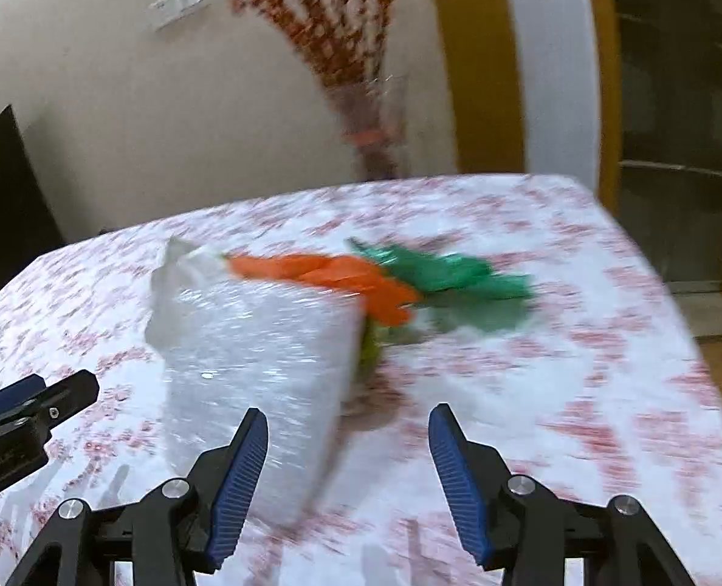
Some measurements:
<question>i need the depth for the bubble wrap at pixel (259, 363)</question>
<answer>The bubble wrap at pixel (259, 363) lies at roughly 16.0 centimeters from the camera.</answer>
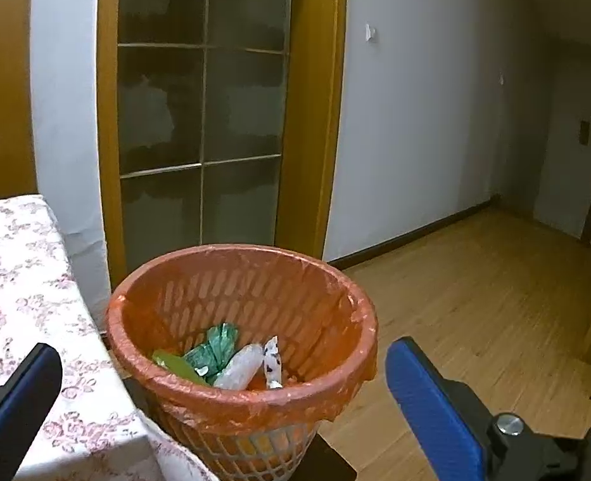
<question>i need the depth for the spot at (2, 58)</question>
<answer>The spot at (2, 58) lies at roughly 72.2 centimeters from the camera.</answer>
